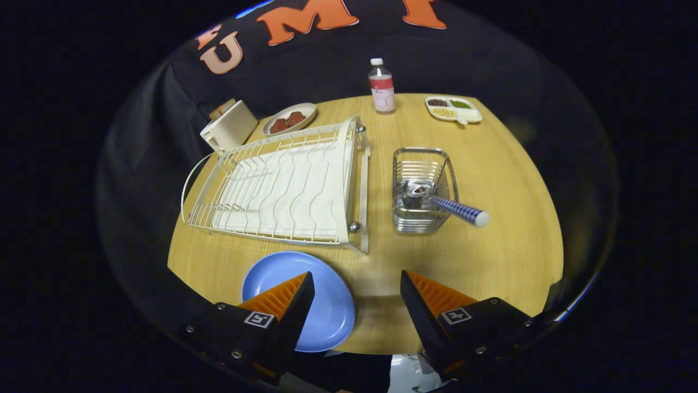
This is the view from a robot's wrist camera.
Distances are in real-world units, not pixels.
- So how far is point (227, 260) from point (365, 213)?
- 30.8 cm
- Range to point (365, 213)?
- 27.0 cm
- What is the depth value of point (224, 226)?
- 33.1 cm
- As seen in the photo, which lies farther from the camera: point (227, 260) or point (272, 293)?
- point (227, 260)
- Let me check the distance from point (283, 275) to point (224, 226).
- 22.3 cm
